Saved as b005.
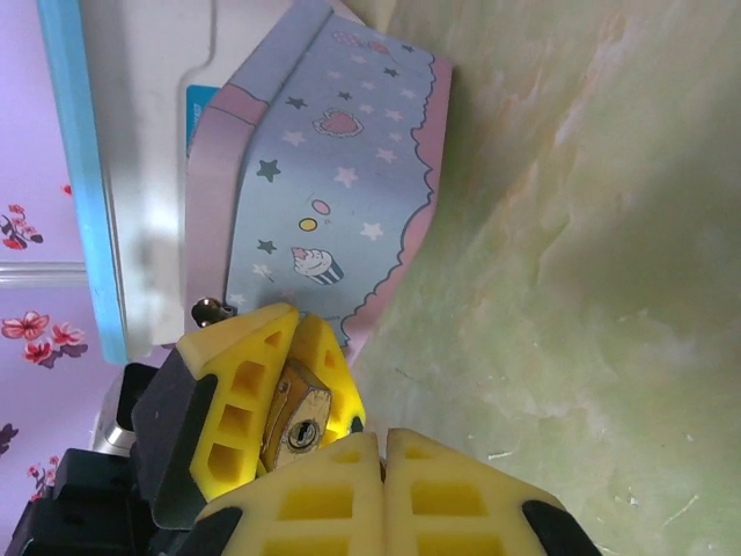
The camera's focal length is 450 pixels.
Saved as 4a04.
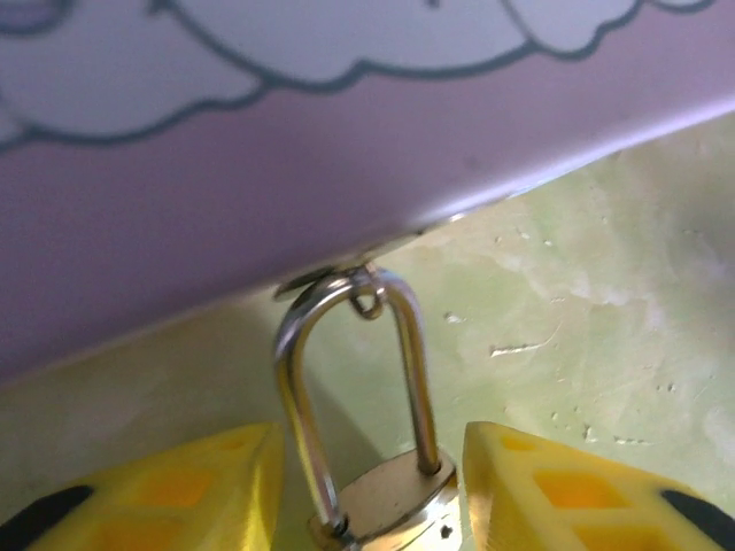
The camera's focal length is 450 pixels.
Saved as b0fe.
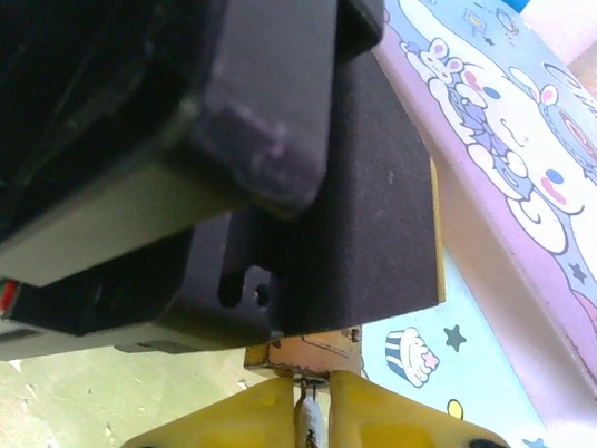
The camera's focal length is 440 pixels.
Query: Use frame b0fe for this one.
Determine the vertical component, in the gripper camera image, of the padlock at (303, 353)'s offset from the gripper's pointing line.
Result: up 11 millimetres
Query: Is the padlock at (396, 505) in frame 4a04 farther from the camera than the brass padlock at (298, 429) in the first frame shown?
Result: no
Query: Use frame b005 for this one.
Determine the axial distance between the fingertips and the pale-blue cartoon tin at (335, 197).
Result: 70 millimetres
